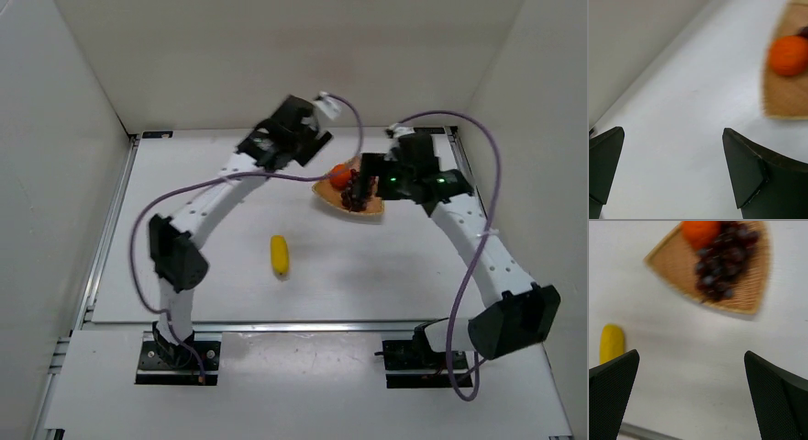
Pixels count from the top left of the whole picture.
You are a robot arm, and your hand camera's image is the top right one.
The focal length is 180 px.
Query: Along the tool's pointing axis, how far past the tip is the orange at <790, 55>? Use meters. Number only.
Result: 0.175
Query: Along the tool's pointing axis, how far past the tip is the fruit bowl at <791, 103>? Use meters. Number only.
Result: 0.132
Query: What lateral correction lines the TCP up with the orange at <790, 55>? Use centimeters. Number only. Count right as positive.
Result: 18.8
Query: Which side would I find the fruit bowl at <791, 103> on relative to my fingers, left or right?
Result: right
